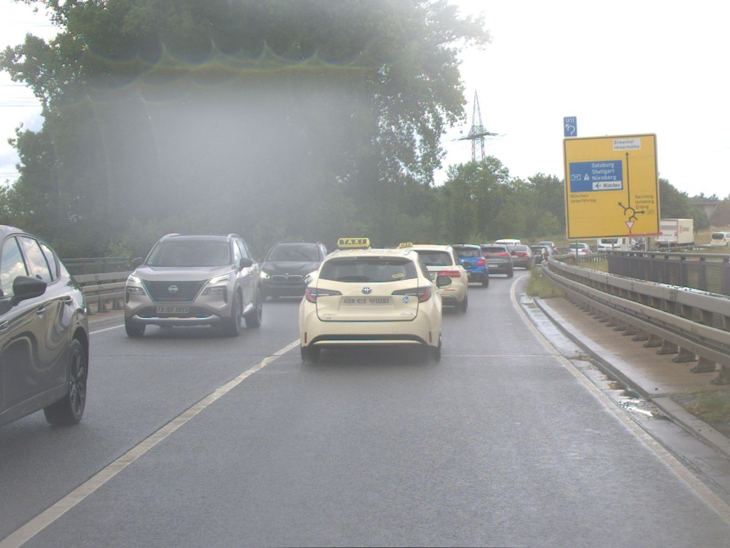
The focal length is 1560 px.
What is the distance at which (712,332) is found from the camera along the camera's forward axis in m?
14.8

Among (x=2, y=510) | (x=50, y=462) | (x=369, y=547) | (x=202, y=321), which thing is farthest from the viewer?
(x=202, y=321)

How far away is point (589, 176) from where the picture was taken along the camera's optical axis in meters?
68.7

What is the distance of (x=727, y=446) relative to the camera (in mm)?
11439

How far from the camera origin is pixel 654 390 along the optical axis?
605 inches

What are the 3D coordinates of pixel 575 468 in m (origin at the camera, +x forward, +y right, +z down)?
(10.64, 1.43, 1.31)

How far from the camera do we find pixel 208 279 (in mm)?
25698

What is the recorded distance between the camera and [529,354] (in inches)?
822

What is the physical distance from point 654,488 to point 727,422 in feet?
10.8

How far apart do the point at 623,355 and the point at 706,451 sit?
321 inches

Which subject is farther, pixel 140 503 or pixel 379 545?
pixel 140 503

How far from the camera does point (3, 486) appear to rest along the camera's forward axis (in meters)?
9.89

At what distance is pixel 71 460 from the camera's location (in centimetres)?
1123

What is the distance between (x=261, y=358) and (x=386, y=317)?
8.33 ft

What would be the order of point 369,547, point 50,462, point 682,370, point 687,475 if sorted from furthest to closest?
point 682,370
point 50,462
point 687,475
point 369,547

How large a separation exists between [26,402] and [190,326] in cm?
1442

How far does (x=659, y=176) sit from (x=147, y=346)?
48.2 meters

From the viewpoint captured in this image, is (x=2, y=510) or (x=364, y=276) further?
(x=364, y=276)

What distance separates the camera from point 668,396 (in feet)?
48.1

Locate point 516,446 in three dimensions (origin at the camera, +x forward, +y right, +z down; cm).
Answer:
(1172, 114, 128)

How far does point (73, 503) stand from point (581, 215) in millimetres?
60639

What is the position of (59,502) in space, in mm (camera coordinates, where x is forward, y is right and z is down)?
(9394, -1826, 1356)

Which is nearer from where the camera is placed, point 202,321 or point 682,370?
point 682,370
